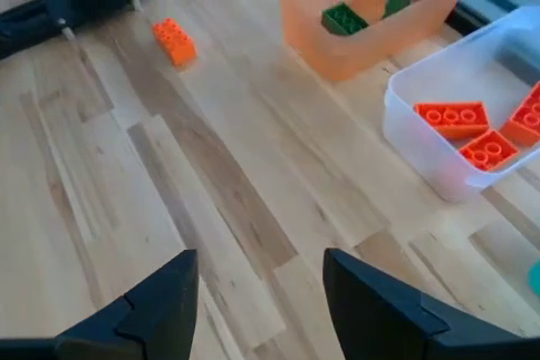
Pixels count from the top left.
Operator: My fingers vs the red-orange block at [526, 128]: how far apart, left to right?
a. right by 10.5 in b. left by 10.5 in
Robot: a
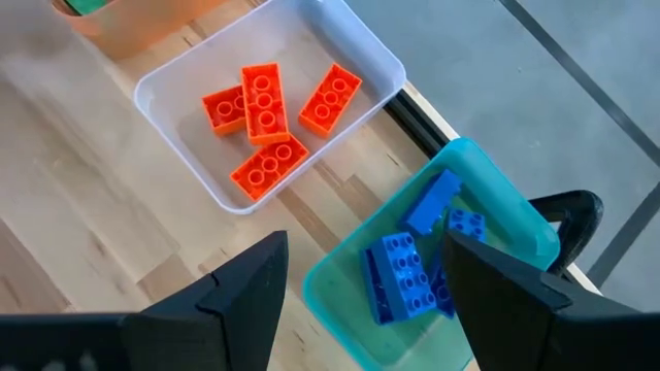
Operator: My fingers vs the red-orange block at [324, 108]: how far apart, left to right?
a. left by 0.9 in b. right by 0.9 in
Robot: a
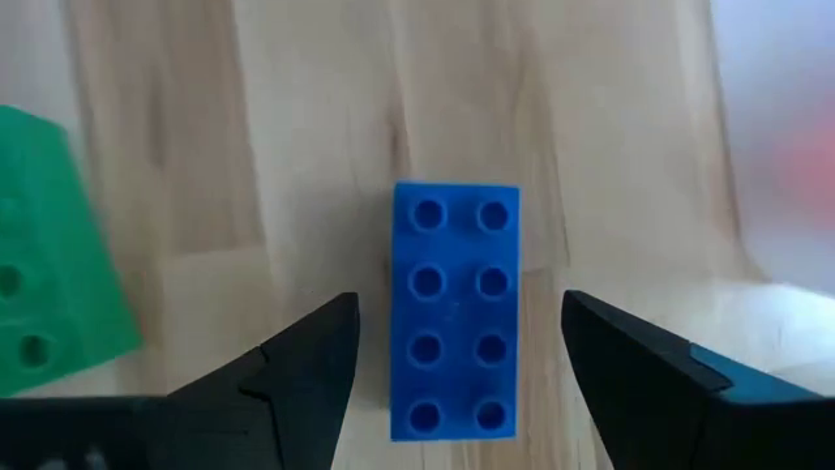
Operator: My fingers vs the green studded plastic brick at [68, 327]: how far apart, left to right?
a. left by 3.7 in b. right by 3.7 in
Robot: a
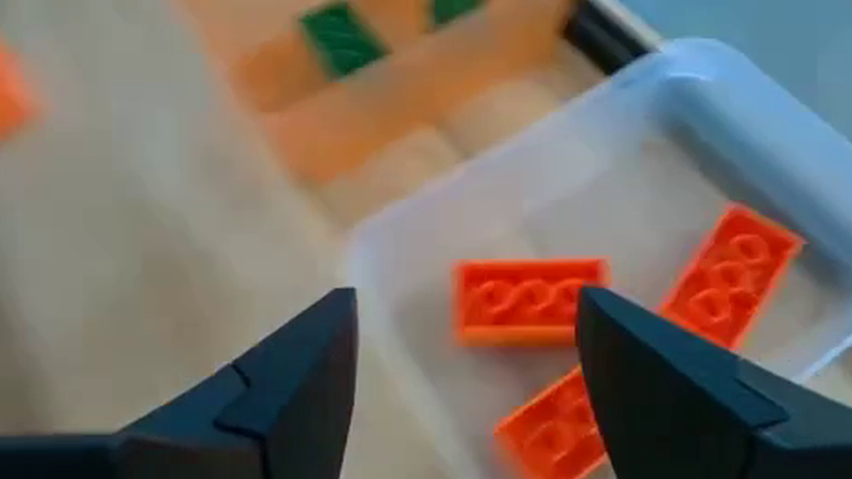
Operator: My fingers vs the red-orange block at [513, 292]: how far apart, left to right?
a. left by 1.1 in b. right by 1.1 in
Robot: b
